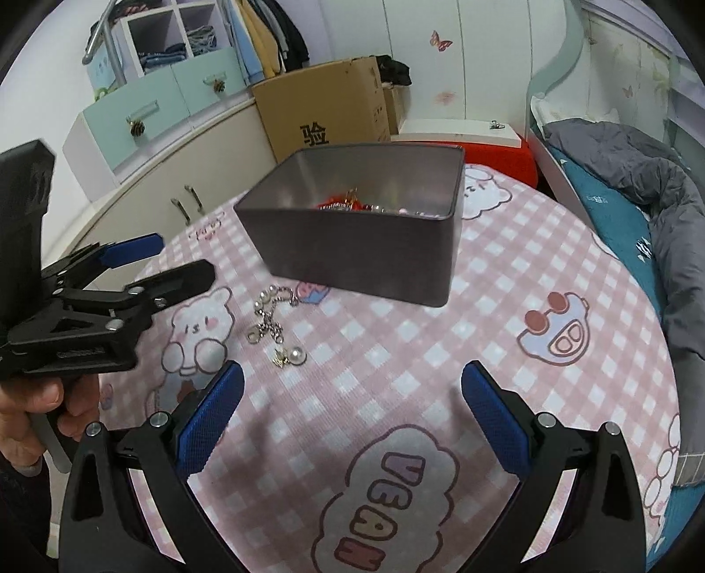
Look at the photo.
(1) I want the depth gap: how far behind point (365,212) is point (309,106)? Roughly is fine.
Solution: Approx. 71 centimeters.
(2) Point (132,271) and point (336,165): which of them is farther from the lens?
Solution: Point (132,271).
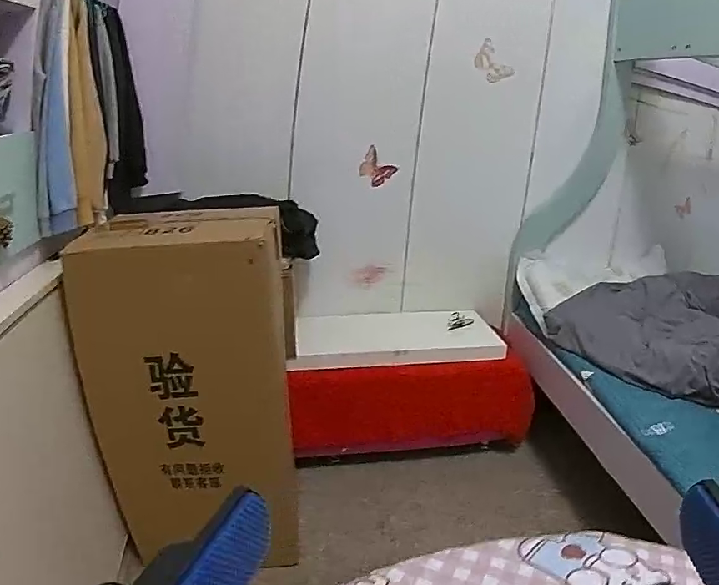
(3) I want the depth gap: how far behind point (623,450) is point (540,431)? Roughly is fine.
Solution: Approx. 68 centimeters.
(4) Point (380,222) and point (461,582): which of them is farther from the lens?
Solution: Point (380,222).
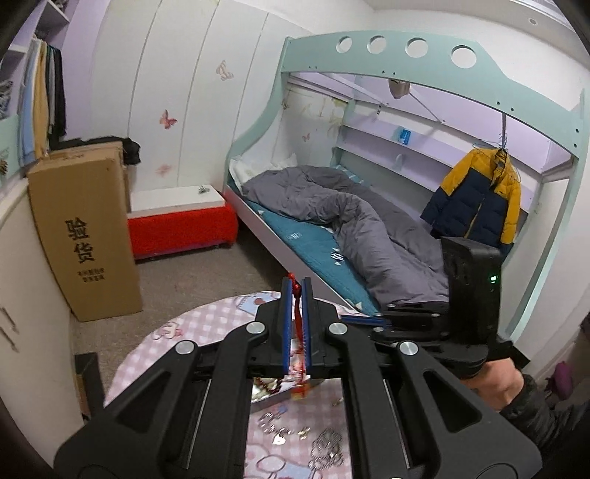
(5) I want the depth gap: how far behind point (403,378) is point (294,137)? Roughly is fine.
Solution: Approx. 185 centimeters.
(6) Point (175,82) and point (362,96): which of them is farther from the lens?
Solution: Point (362,96).
